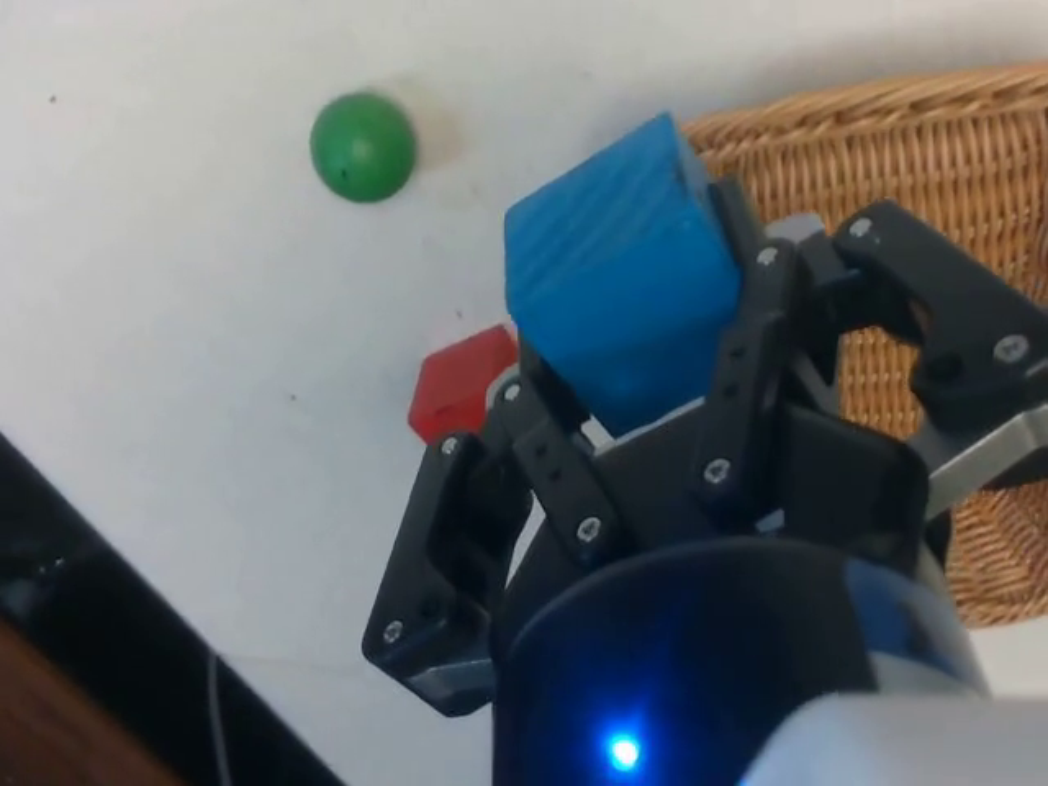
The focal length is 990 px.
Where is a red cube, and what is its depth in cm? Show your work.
Pixel: (459, 385)
Endpoints: (425, 443), (486, 329)
Size in the image = sqrt((486 - 425)**2 + (443 - 329)**2) = 129 px
Physical size ~ 6.6 cm
Distance = focal length * physical size / size in the image = 990 * 6.6 / 129 = 50.7 cm
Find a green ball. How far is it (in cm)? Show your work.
Pixel: (361, 144)
Endpoints: (363, 90), (363, 202)
Size in the image = 202 - 90 = 112 px
Physical size ~ 4.4 cm
Distance = focal length * physical size / size in the image = 990 * 4.4 / 112 = 38.9 cm
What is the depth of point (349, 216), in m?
0.47
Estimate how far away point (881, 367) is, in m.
0.47
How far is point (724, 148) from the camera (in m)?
0.36
